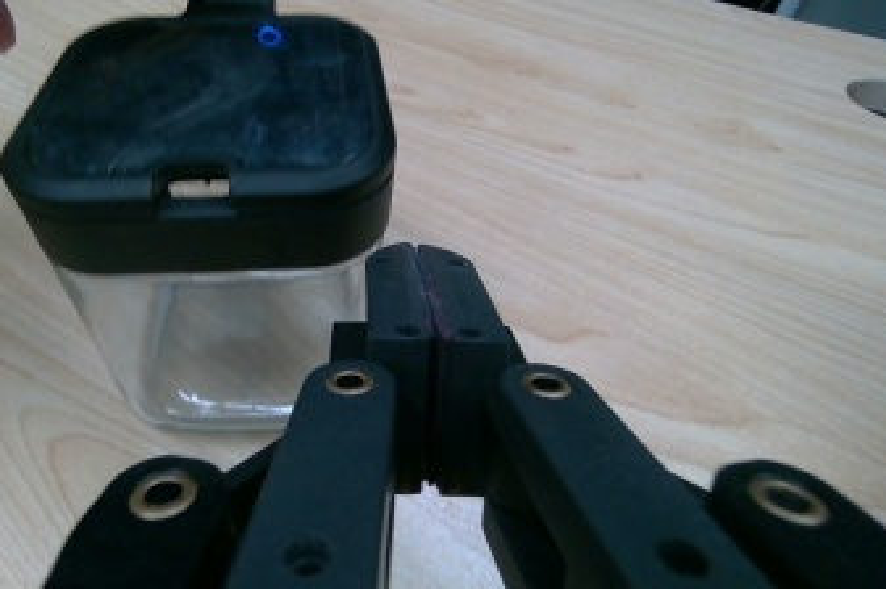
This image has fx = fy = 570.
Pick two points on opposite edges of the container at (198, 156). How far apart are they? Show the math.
Physical size ≈ 10.6 cm
Edge pixels: (197, 14), (197, 424)
Size in the image = 424 − 14 = 410 px
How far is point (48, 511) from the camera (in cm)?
14.3
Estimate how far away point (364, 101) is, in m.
0.115
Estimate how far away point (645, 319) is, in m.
0.191
